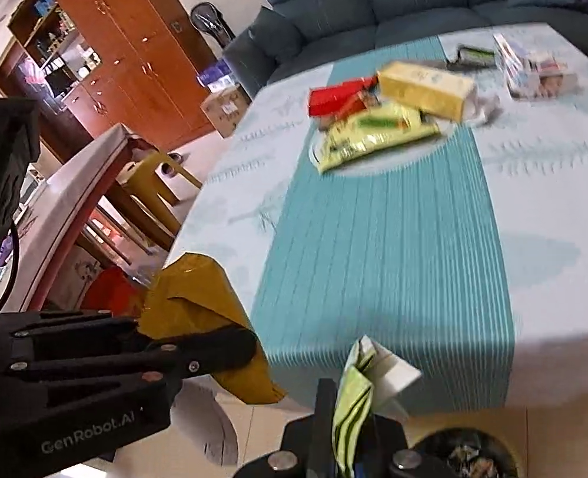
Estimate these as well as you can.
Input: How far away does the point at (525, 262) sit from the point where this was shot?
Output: I'd say 23.2 cm.
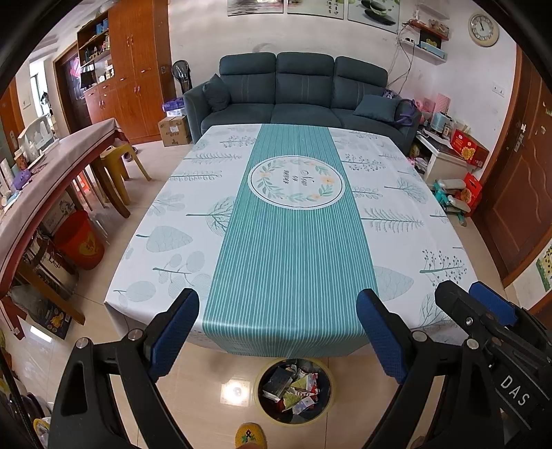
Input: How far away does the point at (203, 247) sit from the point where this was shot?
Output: I'd say 30.7 cm.
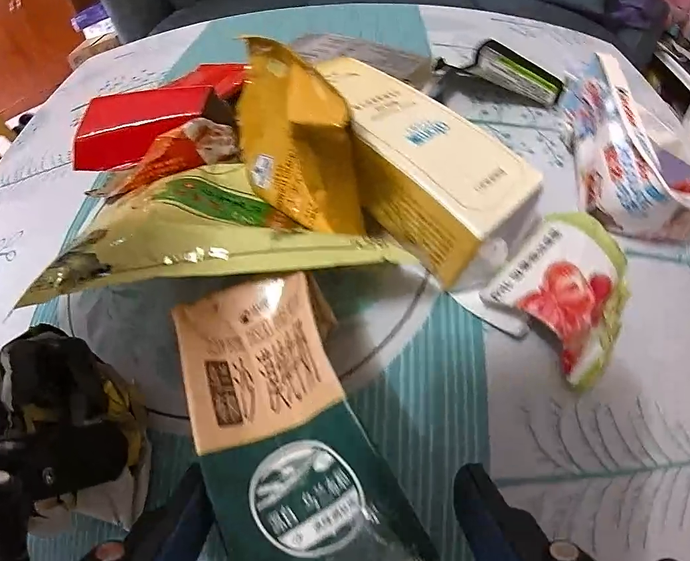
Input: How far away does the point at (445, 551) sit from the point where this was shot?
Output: I'd say 11.0 cm.
